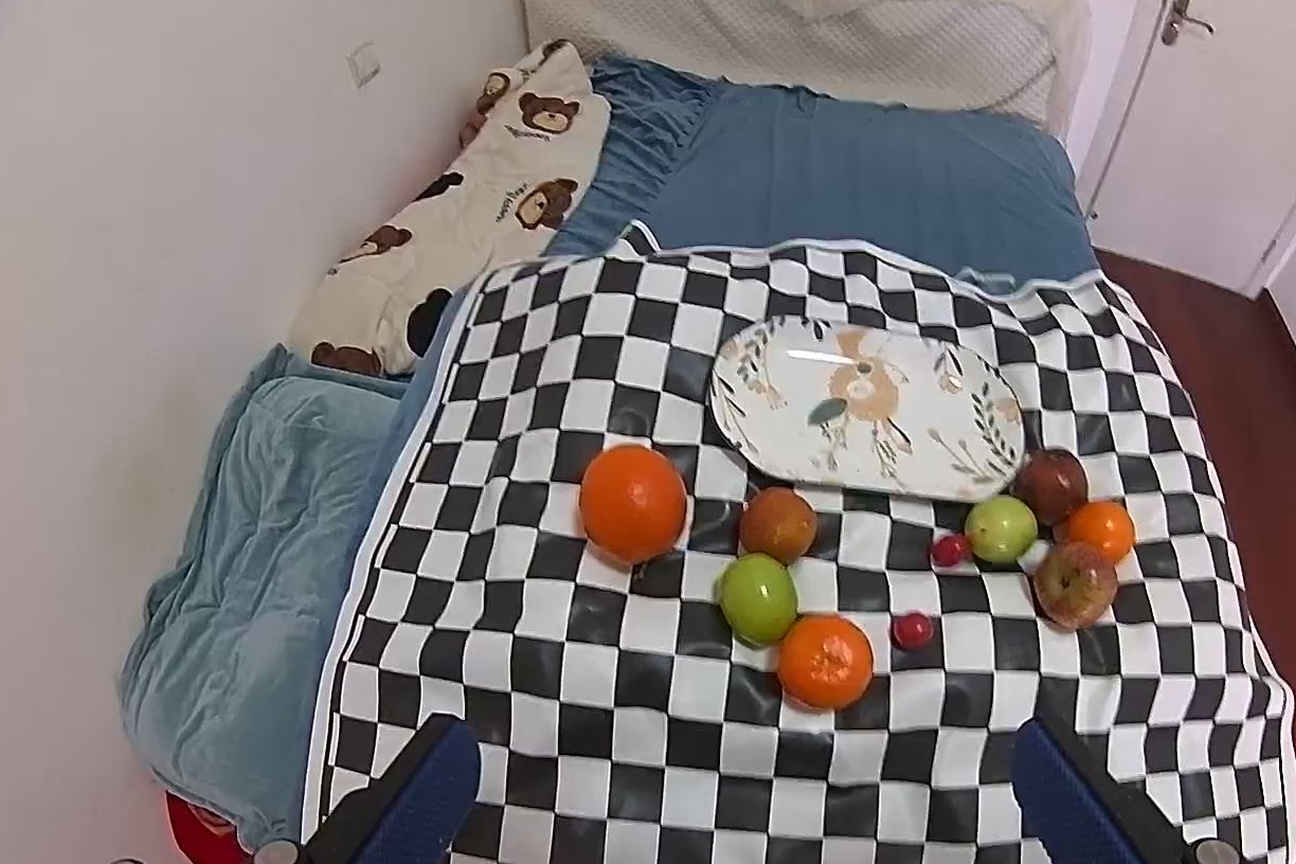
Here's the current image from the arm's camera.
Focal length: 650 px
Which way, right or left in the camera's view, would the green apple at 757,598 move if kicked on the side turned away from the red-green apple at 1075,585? Right.
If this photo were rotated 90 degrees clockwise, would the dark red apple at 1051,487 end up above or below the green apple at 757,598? Below.
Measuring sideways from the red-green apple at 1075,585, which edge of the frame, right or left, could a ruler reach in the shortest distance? Right.
